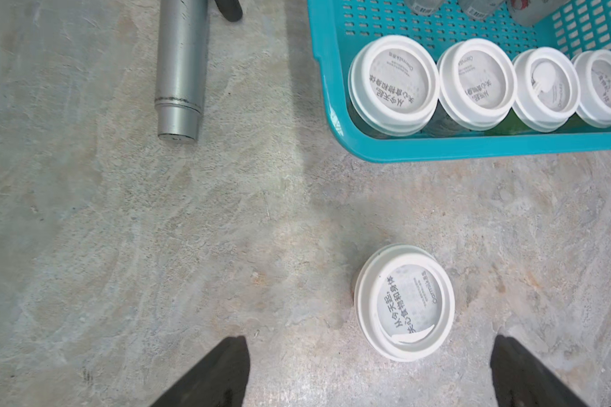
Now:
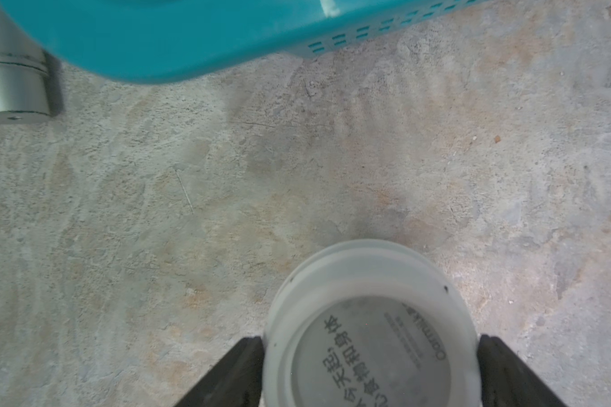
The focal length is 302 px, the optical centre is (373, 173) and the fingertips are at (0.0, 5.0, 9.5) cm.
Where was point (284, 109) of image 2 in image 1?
[337, 173]
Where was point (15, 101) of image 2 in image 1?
[185, 130]
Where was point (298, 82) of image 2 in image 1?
[347, 160]
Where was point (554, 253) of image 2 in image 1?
[466, 280]
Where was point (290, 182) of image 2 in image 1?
[333, 215]
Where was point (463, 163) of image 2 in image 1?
[427, 223]
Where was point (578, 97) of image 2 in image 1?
[480, 201]
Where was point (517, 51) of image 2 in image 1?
[455, 172]
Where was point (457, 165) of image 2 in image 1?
[423, 223]
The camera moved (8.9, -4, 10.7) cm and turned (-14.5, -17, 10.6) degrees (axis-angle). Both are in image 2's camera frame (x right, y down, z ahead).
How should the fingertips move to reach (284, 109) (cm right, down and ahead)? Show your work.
In image 1: (337, 173)
Lens distortion: small
Corrected for the turn = (337, 173) rotated by (14.5, 17, -10.6) degrees = (421, 93)
Parallax in x = 421 - 284 = 137 px
Pixels from centre = 421 - 373 = 48 px
Depth = (focal length · move right - pixels from centre · move ahead) / parallax = (302 · 8.9 - 48 · 10.7) / 137 = (2687.8 - 513.6) / 137 = 2174.2 / 137 = 15.9 cm
Right of the camera ≈ -4.7 cm
Down from the camera ≈ -3.2 cm
Offset = (right, down, depth) - fingertips = (-4.7, -3.2, 15.9) - (0.0, 5.0, 9.5) = (-4.7, -8.2, 6.4) cm
Between the fingers? no
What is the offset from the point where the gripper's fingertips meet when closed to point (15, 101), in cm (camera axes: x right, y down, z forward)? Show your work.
In image 1: (185, 130)
Lens distortion: small
Corrected for the turn = (185, 130) rotated by (14.5, 17, -10.6) degrees = (275, 84)
Parallax in x = 275 - 15 = 260 px
Pixels from centre = 275 - 373 = -98 px
Depth = (focal length · move right - pixels from centre · move ahead) / parallax = (302 · 8.9 - (-98) · 10.7) / 260 = (2687.8 - (-1048.6)) / 260 = 3736.4 / 260 = 14.4 cm
Right of the camera = (x - centre x) · depth / focal length = (15 - 373) · 14.4 / 302 = -17.1 cm
Down from the camera = (y - centre y) · depth / focal length = (101 - 173) · 14.4 / 302 = -3.4 cm
Offset = (right, down, depth) - fingertips = (-17.1, -3.4, 14.4) - (0.0, 5.0, 9.5) = (-17.1, -8.4, 4.9) cm
Between the fingers? no
